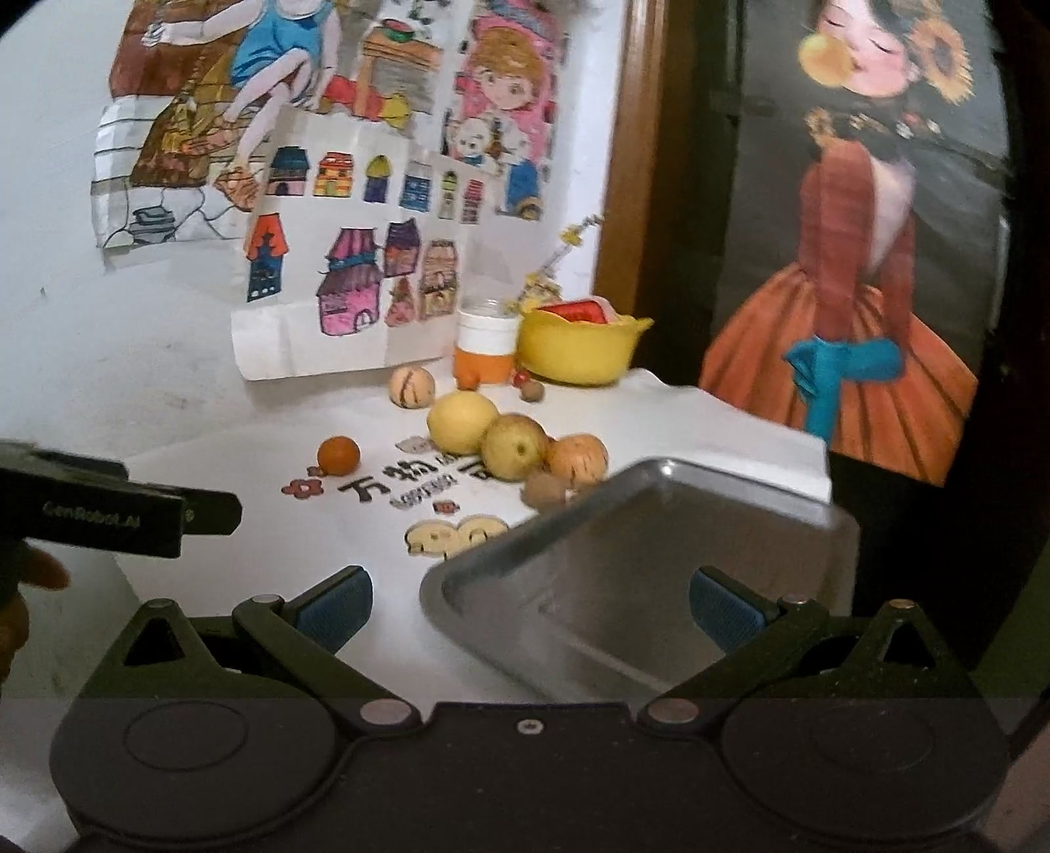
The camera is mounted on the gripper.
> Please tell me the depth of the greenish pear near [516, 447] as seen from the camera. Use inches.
14.4 in
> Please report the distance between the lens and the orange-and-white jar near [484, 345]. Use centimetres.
61.5 cm
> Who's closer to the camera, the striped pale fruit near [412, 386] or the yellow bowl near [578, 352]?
the striped pale fruit
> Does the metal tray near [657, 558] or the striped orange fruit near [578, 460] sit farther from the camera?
the striped orange fruit
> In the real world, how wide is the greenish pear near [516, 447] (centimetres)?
4.8 cm
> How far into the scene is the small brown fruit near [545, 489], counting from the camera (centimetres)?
35.7 cm
